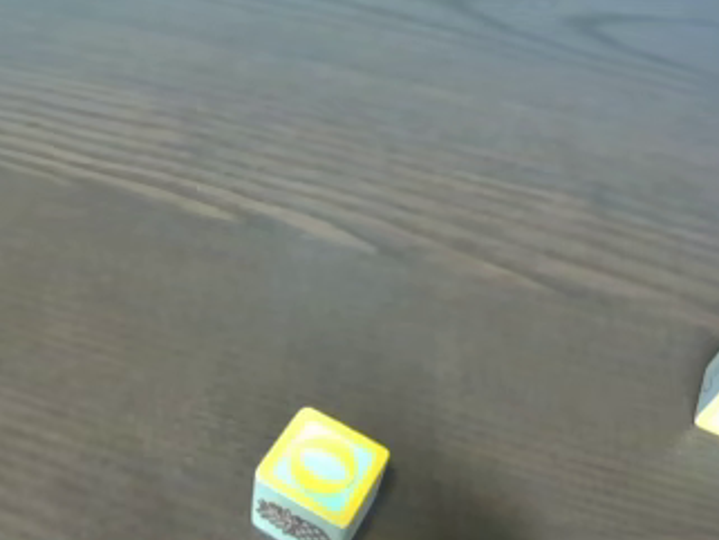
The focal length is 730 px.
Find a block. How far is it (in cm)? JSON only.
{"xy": [321, 469], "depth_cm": 20.6}
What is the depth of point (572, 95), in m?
0.40
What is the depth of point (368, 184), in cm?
33.8
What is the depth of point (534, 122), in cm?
38.1
